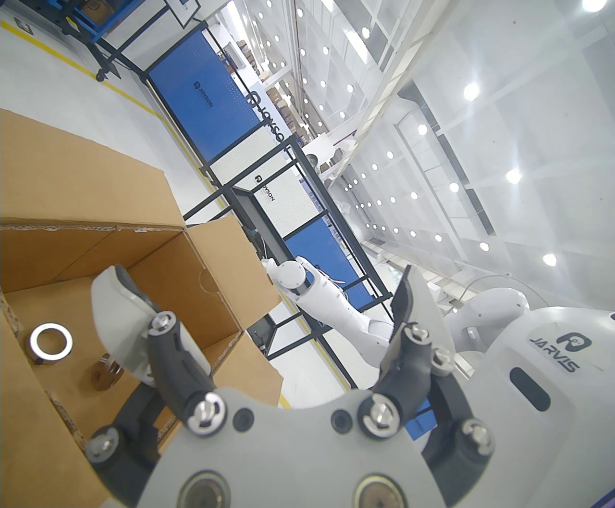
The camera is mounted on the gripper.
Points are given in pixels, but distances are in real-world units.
If I drew a straight line from the point at (x=322, y=222) to the point at (x=341, y=364), how long would it be? Reply in plain English.
Around 197 centimeters.
Straight-line distance, the point at (x=338, y=247) to the point at (x=354, y=175)? Reply in plain English.
Somewhere around 371 centimeters.
farther from camera: the point at (x=338, y=247) than the point at (x=198, y=234)? True or false?
true
Quick one: depth of the point at (x=322, y=222)? Reply in plain English.
Depth: 304 centimeters.
Are the camera and the point at (x=341, y=364) less than 400 centimeters apart? True or false?
true
Say how far the point at (x=198, y=234) is from the point at (x=350, y=34). Reply in plain English.
Somewhere around 553 centimeters.
Can you tell how far the point at (x=239, y=94) is from the camera? Reply in plain English.
That's 280 centimeters.
I'd like to know which is nearer the camera: the point at (x=350, y=34) or the point at (x=354, y=175). Reply in plain English.
The point at (x=350, y=34).
